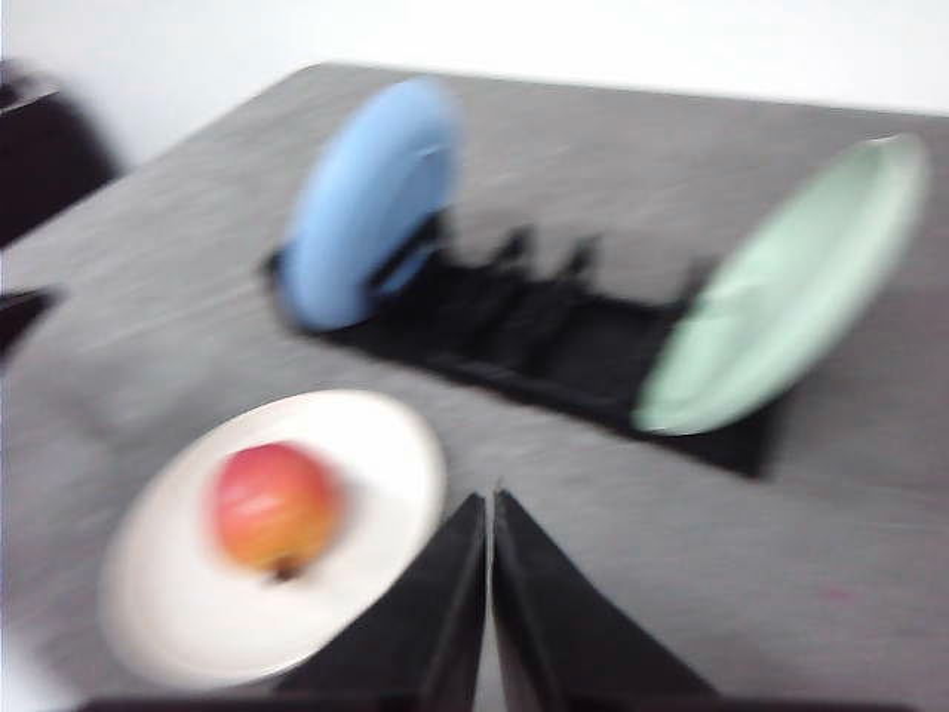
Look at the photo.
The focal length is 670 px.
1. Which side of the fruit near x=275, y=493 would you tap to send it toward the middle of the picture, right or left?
left
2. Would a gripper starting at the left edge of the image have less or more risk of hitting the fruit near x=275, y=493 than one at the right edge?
more
